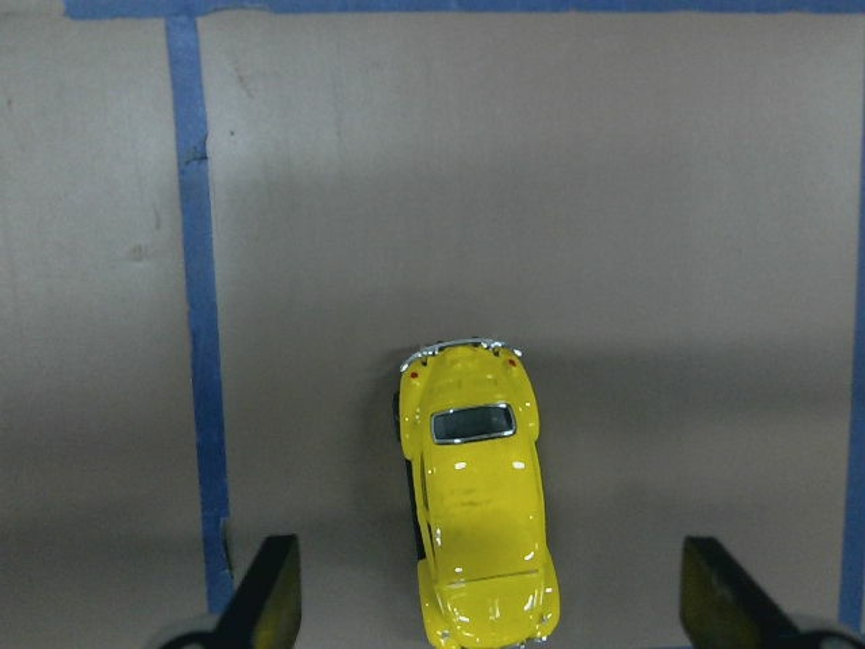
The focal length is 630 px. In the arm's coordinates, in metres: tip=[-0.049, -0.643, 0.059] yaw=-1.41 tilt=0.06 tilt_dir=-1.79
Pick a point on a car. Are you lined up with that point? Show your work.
Car: at (466, 419)
Going straight down, the gripper lands at: (470, 500)
Offset right in the picture ≈ -0.001 m
Offset up in the picture ≈ 0.024 m
Picture right, in the arm's axes = (cos(yaw), sin(yaw)) = (cos(-1.41), sin(-1.41)) = (0.160, -0.987)
Picture up, in the arm's axes = (-sin(yaw), cos(yaw)) = (0.987, 0.160)
Move = offset right × picture right + offset up × picture up = -0.001 × (0.160, -0.987) + 0.024 × (0.987, 0.160) = (0.024, 0.005) m
New position = tip + move = (-0.049, -0.643) + (0.024, 0.005) = (-0.025, -0.638) m
Length of the move = √(0.024² + 0.005²) = 0.025 m
Lined up (within 0.02 m)? 0.025 ≥ 0.02, so no
